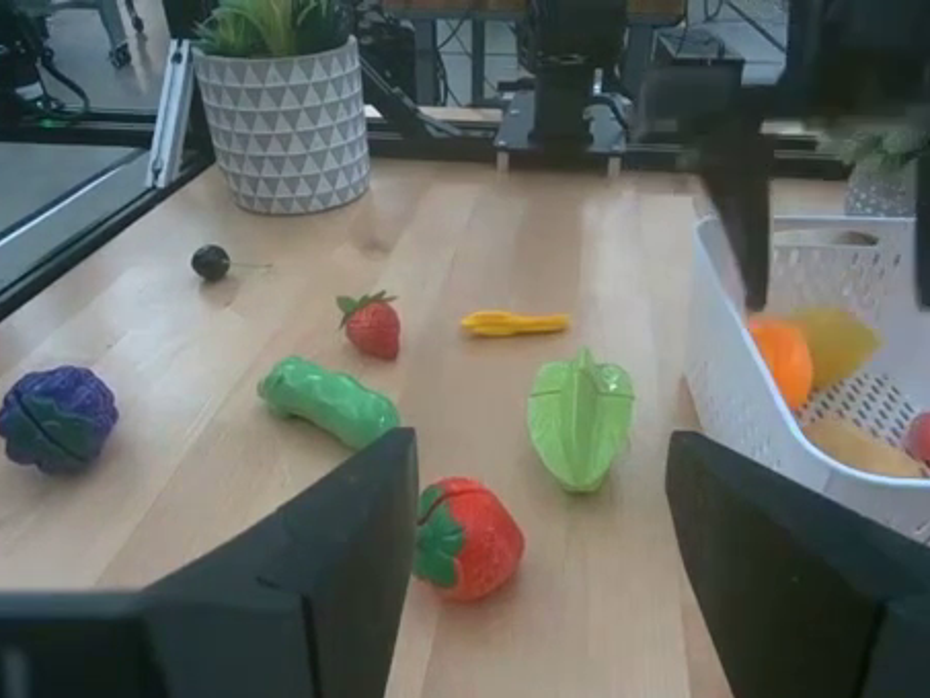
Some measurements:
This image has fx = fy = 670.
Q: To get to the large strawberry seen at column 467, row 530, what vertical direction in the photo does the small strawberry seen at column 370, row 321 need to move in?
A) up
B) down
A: B
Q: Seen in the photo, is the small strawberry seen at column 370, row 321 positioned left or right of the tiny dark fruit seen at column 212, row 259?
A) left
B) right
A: B
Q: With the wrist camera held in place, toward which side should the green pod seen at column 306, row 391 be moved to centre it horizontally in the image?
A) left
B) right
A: B
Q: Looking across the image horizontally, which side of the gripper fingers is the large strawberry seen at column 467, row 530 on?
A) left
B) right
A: A
